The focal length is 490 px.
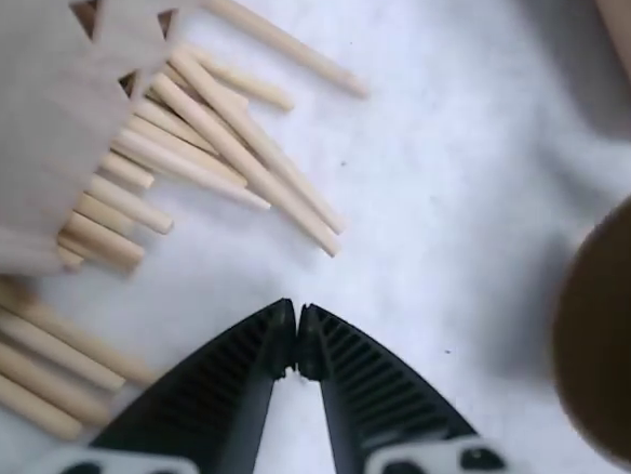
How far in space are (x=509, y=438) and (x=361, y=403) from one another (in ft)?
0.28

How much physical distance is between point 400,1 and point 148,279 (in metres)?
0.12

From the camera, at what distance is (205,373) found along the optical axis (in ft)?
0.33

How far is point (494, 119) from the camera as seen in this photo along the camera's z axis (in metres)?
0.16

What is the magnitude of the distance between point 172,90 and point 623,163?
0.495ft

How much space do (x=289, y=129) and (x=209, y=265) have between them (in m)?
0.05

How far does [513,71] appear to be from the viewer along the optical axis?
0.544ft

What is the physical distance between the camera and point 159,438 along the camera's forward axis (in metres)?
0.08

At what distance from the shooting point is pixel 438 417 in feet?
0.29

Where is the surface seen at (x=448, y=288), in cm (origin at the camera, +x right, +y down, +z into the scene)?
(4.3, 1.6, 15.4)

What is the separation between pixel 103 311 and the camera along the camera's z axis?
0.14 m

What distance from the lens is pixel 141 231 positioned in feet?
0.47

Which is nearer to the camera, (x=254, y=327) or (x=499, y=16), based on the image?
(x=254, y=327)

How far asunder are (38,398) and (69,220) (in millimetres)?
48

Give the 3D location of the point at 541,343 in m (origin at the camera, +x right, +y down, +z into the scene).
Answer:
(0.074, 0.035, 0.158)

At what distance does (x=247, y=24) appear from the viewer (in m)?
0.15

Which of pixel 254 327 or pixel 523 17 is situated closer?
pixel 254 327

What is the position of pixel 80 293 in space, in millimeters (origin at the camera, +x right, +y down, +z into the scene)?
(-65, 16, 137)

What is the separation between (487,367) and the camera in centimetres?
15.5

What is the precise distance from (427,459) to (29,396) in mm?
107
